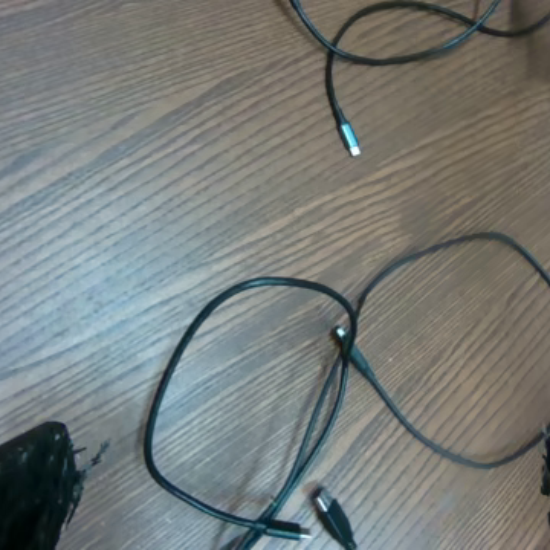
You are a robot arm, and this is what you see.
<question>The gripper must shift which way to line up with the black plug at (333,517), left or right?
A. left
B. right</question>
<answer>B. right</answer>
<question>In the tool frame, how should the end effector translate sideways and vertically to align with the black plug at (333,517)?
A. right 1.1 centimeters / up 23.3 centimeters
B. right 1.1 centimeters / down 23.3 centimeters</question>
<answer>B. right 1.1 centimeters / down 23.3 centimeters</answer>
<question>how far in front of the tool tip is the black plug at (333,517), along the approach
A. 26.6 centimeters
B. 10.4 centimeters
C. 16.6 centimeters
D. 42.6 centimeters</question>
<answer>C. 16.6 centimeters</answer>
